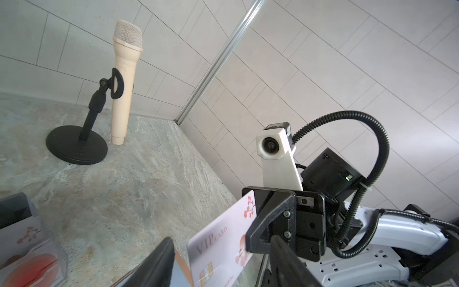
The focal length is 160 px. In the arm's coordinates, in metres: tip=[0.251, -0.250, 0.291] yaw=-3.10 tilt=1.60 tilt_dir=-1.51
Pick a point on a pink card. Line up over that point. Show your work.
Pink card: at (223, 238)
Where the gripper would land: (203, 259)
Offset right in the image ≈ 0.013 m
Offset up in the image ≈ 0.016 m
Image right, in the arm's axes = (cos(yaw), sin(yaw)) = (cos(-3.10), sin(-3.10)) = (-0.999, -0.042)
Image up, in the arm's axes = (-sin(yaw), cos(yaw)) = (0.042, -0.999)
Move = offset right · image right + offset up · image up = 0.013 · (-0.999, -0.042) + 0.016 · (0.042, -0.999) = (-0.012, -0.017) m
Goal = tip + move = (0.251, -0.250) + (-0.012, -0.017) = (0.239, -0.267) m
Length of the move = √((-0.012)² + (-0.017)²) = 0.021 m
Lined up to begin with (within 0.02 m)? 0.021 ≥ 0.02, so no
